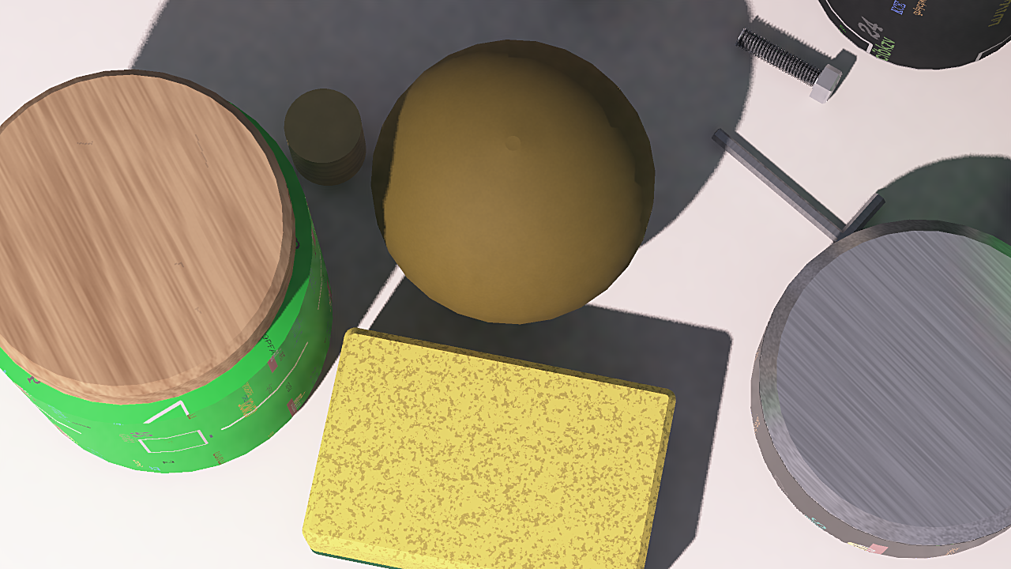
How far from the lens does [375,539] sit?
2.246ft

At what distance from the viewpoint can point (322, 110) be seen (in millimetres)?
716

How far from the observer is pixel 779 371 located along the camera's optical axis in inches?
27.10

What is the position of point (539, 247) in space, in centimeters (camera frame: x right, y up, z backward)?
(0.8, 0.9, -66.6)

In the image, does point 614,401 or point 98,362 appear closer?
point 98,362

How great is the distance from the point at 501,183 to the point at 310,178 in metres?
0.087

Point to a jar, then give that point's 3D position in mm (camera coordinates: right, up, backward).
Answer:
[156,272], at (-81, 3, -627)

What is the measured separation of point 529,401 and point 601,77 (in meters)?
0.085

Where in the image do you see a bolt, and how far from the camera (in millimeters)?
(790, 65), 737 millimeters

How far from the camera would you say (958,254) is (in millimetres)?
695

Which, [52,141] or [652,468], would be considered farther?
[652,468]

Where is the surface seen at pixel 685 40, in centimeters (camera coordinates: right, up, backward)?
(5.0, 6.7, -74.5)

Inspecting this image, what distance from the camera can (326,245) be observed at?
2.402 feet

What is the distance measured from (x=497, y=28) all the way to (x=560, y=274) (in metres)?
0.101

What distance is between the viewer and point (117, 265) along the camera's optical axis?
628 mm

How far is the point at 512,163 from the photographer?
0.661m

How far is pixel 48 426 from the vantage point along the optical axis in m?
0.721

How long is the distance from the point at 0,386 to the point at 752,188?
0.210 m
